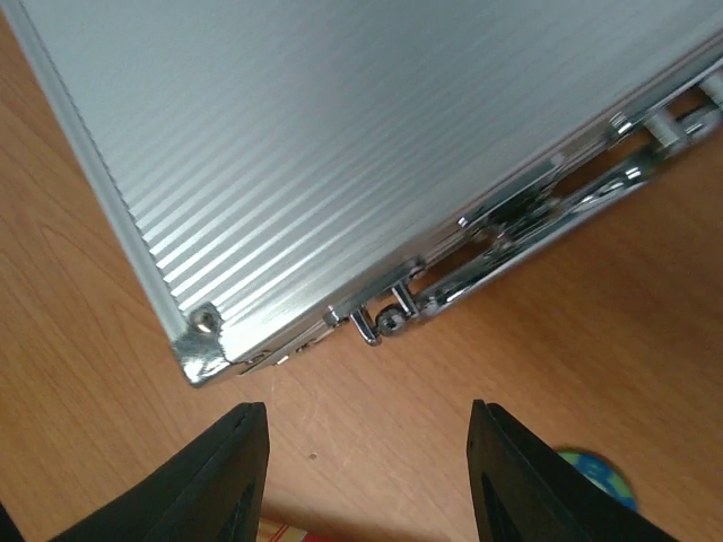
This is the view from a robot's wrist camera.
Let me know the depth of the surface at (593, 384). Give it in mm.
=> It's about 152mm away.
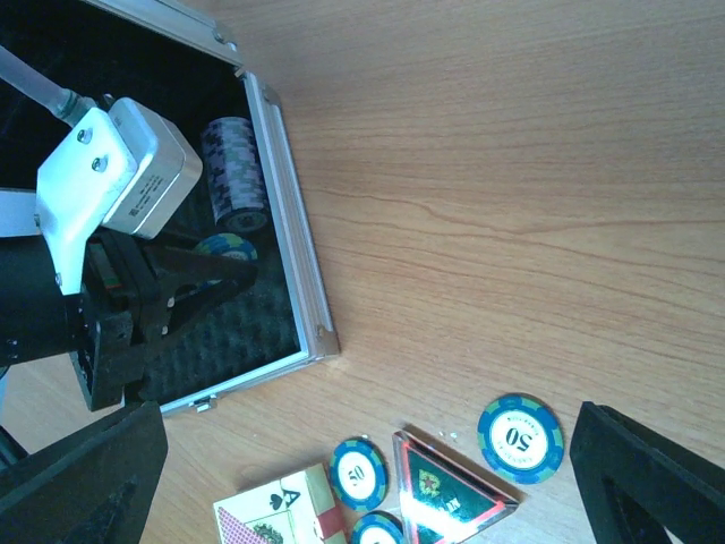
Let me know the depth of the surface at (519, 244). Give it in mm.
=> It's about 220mm away.
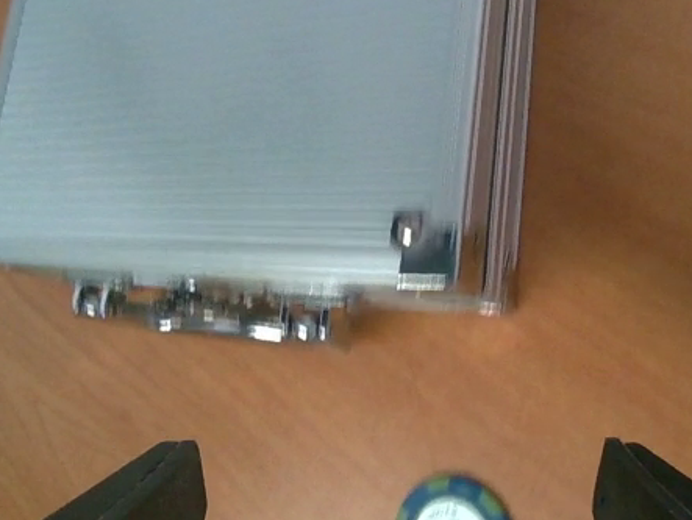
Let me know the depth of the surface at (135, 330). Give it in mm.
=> It's about 280mm away.
